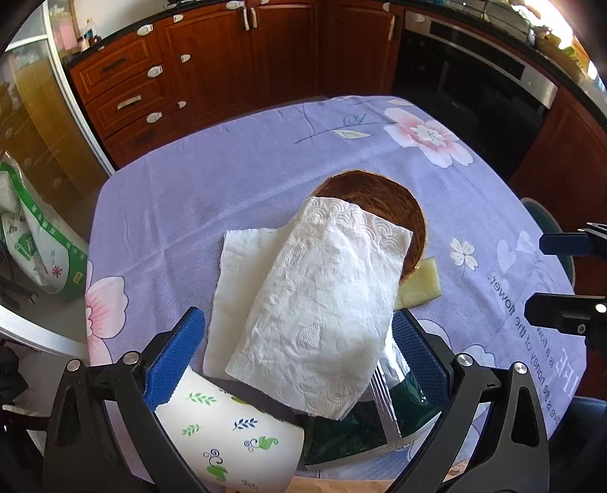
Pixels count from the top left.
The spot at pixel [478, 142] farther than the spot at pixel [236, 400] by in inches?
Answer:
18
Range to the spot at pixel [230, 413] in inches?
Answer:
4
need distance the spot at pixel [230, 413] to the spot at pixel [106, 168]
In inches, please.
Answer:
49
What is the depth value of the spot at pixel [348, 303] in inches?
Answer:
5
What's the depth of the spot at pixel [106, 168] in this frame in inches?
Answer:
32
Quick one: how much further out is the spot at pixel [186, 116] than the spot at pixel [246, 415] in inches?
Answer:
33
